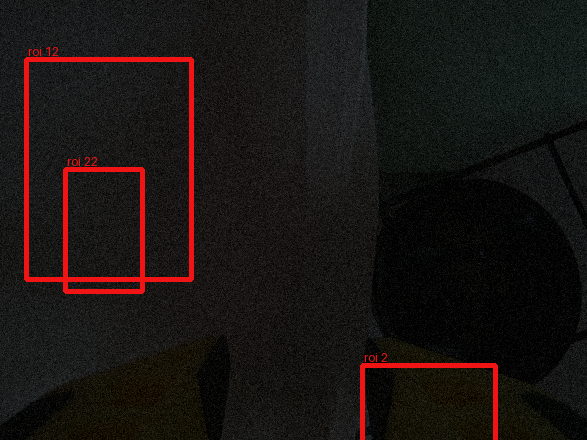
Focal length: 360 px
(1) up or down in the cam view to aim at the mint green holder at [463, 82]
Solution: Up, in the camera frame.
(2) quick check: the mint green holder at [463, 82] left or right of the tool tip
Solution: Right.
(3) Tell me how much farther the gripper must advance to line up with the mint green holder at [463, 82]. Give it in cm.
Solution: 2.1 cm more.
